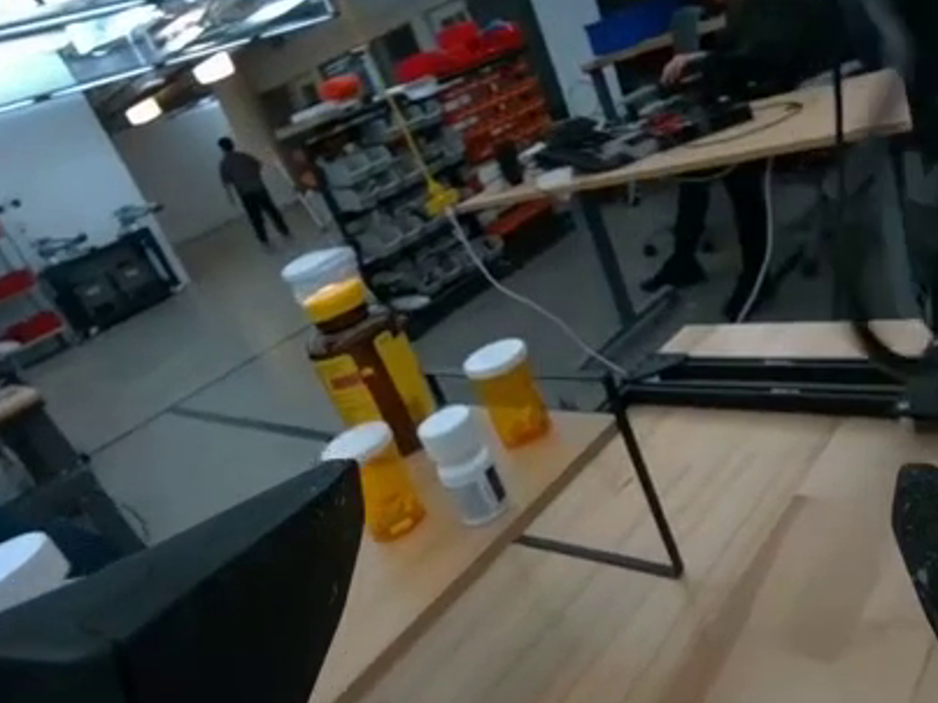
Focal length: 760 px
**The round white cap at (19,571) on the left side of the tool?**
yes

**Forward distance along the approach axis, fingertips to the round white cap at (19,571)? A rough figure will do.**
roughly 0.17 m

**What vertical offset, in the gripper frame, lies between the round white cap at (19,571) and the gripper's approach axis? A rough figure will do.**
down: 0.13 m

